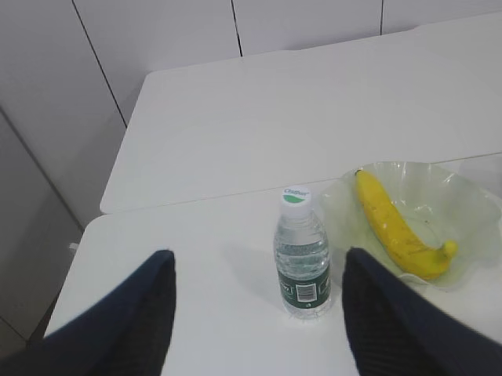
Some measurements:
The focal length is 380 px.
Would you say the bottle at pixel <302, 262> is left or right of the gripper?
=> Hmm, right.
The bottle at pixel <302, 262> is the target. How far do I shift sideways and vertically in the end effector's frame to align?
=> You'd move 1.9 inches to the right and 5.9 inches down.
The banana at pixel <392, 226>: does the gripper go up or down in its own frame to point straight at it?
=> Shift down.
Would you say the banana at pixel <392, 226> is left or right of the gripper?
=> Hmm, right.
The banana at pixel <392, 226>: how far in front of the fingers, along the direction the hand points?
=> About 13.3 inches.
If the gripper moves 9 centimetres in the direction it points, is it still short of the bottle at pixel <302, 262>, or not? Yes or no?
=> yes
